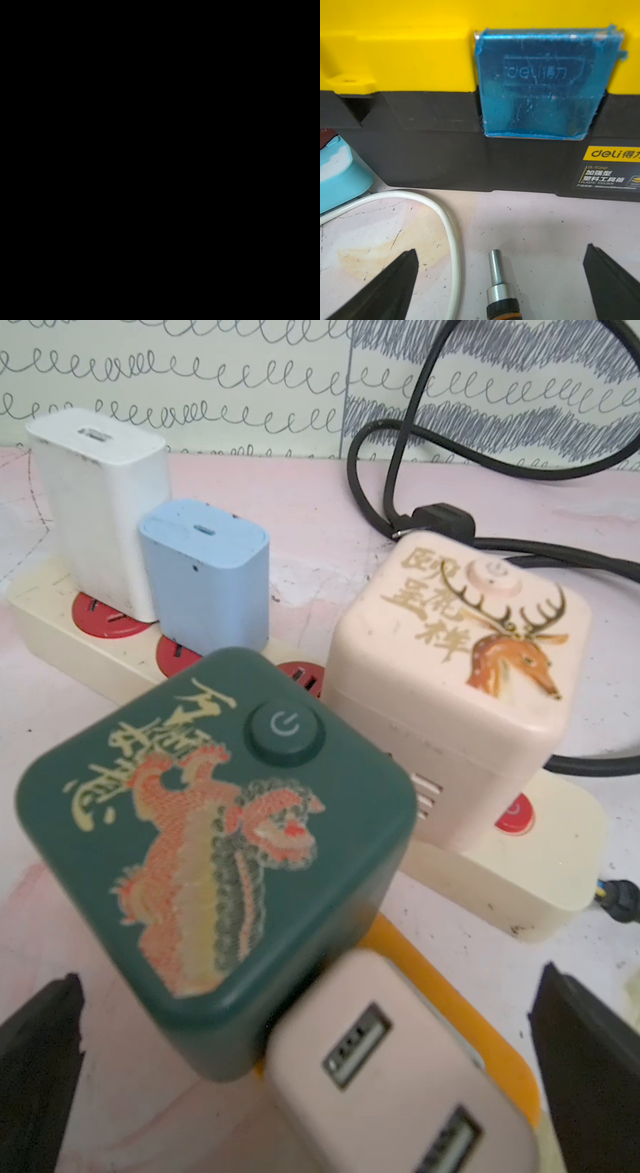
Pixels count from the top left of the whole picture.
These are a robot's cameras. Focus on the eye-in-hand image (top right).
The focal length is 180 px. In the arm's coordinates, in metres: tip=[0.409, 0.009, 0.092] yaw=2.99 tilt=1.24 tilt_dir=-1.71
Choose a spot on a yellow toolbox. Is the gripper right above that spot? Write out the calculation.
Yellow toolbox: pixel (494, 50)
Going straight down, the gripper lands at: (501, 285)
Gap right in the image ≈ -0.001 m
Gap up in the image ≈ 0.060 m
Image right, in the arm's axes = (cos(yaw), sin(yaw)) = (cos(2.99), sin(2.99)) = (-0.989, 0.151)
Image up, in the arm's axes = (-sin(yaw), cos(yaw)) = (-0.151, -0.989)
Move = gap right × image right + gap up × image up = -0.001 × (-0.989, 0.151) + 0.060 × (-0.151, -0.989) = (-0.008, -0.059) m
Goal = tip + move = (0.409, 0.009) + (-0.008, -0.059) = (0.401, -0.050) m
Distance to move = √((-0.008)² + (-0.059)²) = 0.060 m
Lined up (within 0.02 m)? 0.060 ≥ 0.02, so no
